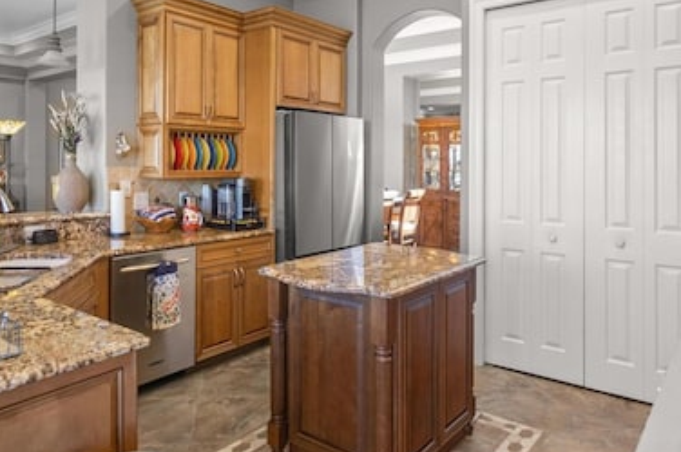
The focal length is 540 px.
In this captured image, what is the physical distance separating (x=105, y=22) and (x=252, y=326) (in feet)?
7.78

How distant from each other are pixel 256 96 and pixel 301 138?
484 millimetres

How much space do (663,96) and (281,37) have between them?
8.04ft

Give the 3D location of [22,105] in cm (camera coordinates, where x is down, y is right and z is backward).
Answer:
(-208, -554, -856)

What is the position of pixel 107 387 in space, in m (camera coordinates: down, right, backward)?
(0.41, -0.60, -1.36)

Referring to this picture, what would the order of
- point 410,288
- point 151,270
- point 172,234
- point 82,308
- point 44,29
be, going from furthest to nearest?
point 44,29, point 172,234, point 151,270, point 82,308, point 410,288

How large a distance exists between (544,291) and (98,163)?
10.1 feet

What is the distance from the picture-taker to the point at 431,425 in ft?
8.01

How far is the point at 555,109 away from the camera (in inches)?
134

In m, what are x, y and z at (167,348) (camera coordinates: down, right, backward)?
(0.73, -1.06, -3.25)

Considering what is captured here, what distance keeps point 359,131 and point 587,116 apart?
1755mm

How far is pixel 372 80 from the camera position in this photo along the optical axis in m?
4.75

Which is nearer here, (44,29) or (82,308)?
(82,308)

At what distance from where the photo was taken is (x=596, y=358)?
11.4 feet

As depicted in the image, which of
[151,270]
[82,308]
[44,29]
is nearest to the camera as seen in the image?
[82,308]

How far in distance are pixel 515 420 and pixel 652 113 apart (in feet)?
6.01

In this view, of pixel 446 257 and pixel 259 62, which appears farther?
pixel 259 62

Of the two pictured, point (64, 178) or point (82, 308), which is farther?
point (64, 178)

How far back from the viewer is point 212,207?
409cm

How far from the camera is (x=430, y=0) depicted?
14.3 ft

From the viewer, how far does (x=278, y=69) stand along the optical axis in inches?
154

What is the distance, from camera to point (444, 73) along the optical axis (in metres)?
8.34

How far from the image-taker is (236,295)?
371 centimetres
